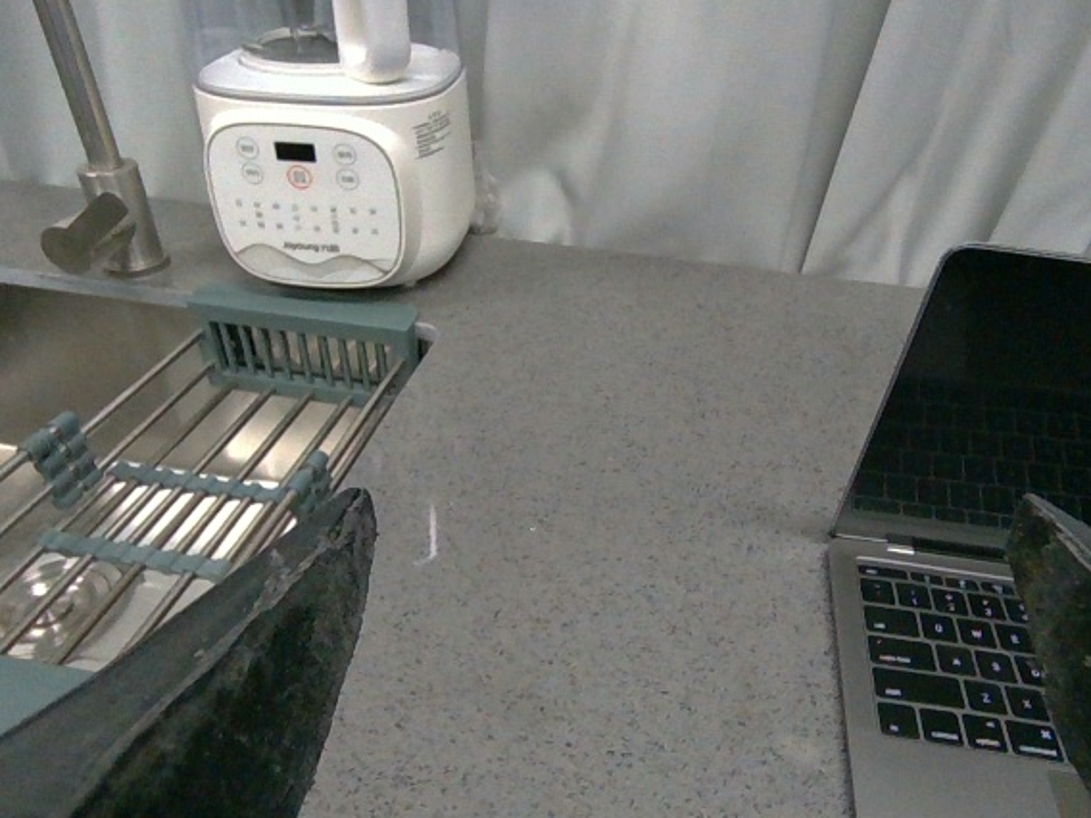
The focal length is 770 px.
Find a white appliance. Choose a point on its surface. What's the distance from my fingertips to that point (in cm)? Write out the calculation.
Where the fingertips would meet: pixel (691, 515), depth ≈ 10.2 cm
White appliance: pixel (339, 154), depth ≈ 56.2 cm
Ahead = object depth - fingertip depth = 56.2 - 10.2 = 46.0 cm
Right of the fingertips ≈ -21.3 cm
Down from the fingertips ≈ -18.2 cm
Total distance = √(ahead² + right² + down²) = √(46.0² + (-21.3)² + (-18.2)²) = 53.9 cm
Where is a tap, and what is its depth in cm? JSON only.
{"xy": [112, 235], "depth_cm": 62.5}
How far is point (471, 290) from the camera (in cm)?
68.0
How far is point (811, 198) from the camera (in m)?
0.71
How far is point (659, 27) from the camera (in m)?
0.65
